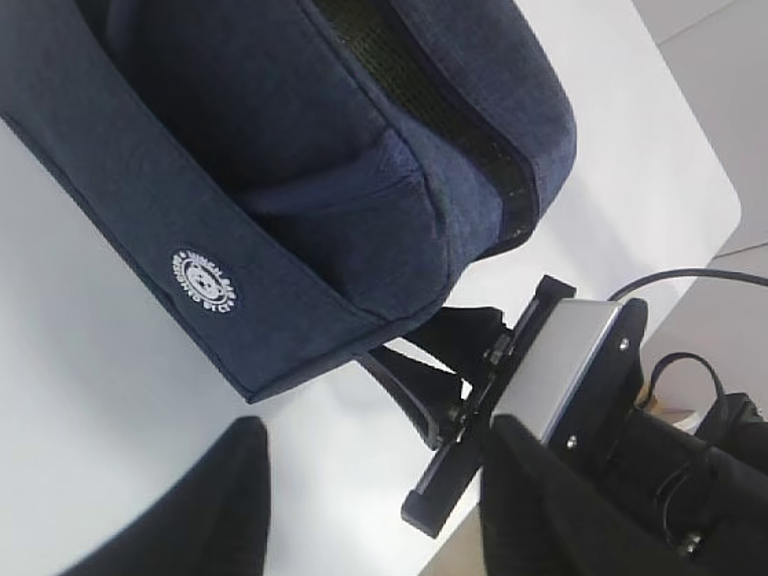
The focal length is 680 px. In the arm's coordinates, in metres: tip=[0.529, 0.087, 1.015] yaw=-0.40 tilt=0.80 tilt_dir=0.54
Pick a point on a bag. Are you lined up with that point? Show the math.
Bag: at (269, 157)
Going straight down, the gripper lands at: (97, 467)
Offset right in the picture ≈ 0.021 m
Offset up in the picture ≈ 0.112 m
Picture right, in the arm's axes = (cos(yaw), sin(yaw)) = (cos(-0.40), sin(-0.40)) = (0.921, -0.389)
Picture up, in the arm's axes = (-sin(yaw), cos(yaw)) = (0.389, 0.921)
Move = offset right · picture right + offset up · picture up = 0.021 · (0.921, -0.389) + 0.112 · (0.389, 0.921) = (0.063, 0.095) m
Goal = tip + move = (0.529, 0.087) + (0.063, 0.095) = (0.592, 0.182) m
Length of the move = √(0.063² + 0.095²) = 0.114 m
Lined up (within 0.02 m)? 0.114 ≥ 0.02, so no
